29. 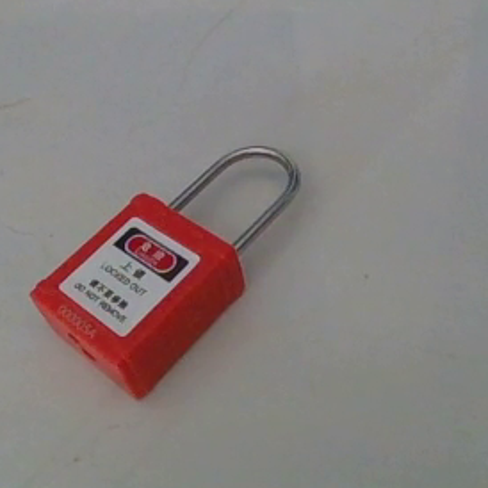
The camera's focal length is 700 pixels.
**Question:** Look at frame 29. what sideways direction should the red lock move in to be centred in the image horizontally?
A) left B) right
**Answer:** B

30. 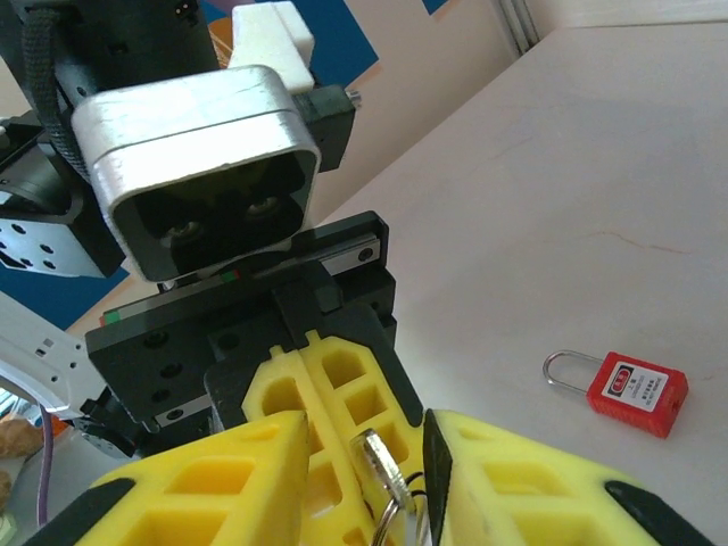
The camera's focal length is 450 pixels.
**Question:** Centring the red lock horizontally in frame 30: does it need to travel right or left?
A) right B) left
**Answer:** B

